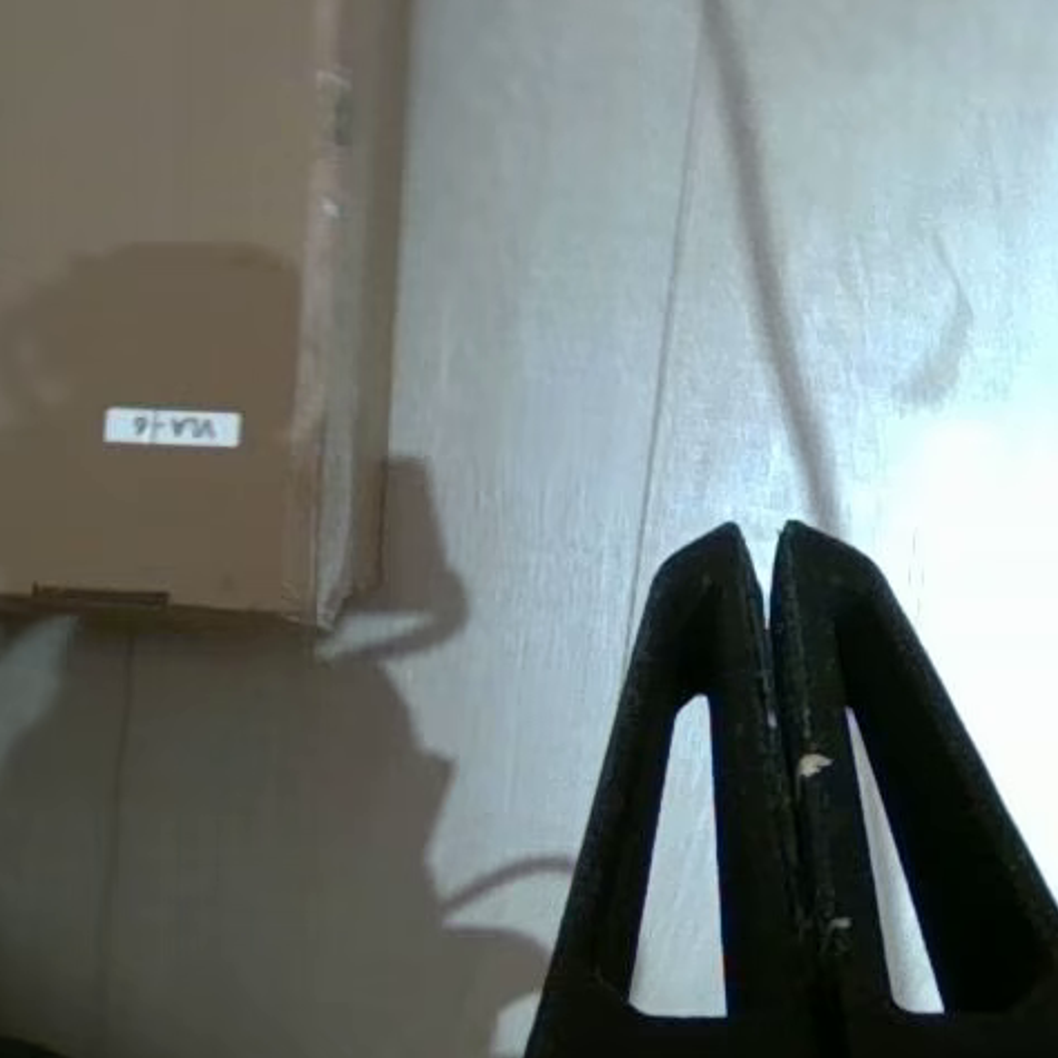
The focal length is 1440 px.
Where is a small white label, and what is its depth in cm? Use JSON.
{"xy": [157, 429], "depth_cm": 46.8}
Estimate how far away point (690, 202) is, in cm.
63.5
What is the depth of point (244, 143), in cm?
47.1
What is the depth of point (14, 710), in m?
0.619
